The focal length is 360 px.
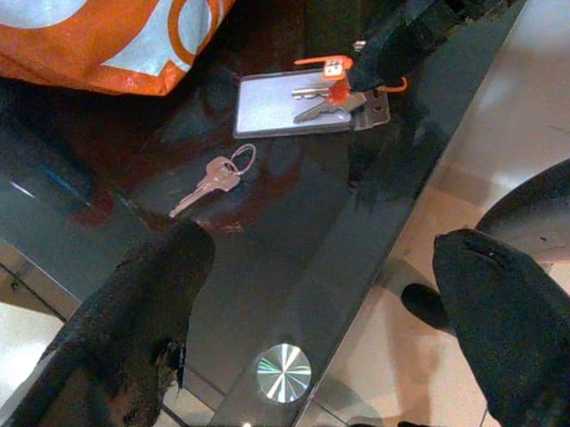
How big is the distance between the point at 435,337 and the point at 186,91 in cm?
64.5

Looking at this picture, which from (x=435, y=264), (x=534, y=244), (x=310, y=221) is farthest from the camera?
(x=534, y=244)

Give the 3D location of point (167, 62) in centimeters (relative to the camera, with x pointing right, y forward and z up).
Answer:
(-8.9, 27.0, 11.3)

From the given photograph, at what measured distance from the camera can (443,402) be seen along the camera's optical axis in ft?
2.156

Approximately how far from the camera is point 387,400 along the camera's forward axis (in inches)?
26.53

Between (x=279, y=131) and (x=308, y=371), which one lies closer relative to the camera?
(x=308, y=371)

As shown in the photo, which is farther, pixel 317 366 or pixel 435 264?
pixel 317 366

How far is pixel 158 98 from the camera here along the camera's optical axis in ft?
0.918

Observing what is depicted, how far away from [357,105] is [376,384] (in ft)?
2.023

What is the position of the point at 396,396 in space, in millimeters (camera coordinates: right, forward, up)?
(203, 674, -341)

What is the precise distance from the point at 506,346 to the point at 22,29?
28.0 cm

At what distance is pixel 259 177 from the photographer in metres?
0.231

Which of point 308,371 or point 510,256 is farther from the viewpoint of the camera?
point 308,371

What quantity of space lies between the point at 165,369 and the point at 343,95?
0.200m

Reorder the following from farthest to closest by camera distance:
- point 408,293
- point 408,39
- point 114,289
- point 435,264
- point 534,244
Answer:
point 408,293, point 534,244, point 408,39, point 435,264, point 114,289

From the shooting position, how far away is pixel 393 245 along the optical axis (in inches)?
7.87

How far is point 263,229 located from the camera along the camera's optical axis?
8.48 inches

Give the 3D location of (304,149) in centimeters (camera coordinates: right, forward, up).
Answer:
(1.1, 23.3, 4.1)

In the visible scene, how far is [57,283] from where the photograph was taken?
231 mm

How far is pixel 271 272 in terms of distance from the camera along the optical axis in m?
0.204

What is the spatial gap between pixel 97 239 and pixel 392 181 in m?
0.190

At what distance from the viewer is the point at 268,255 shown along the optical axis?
209mm

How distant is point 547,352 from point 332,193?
0.161 m
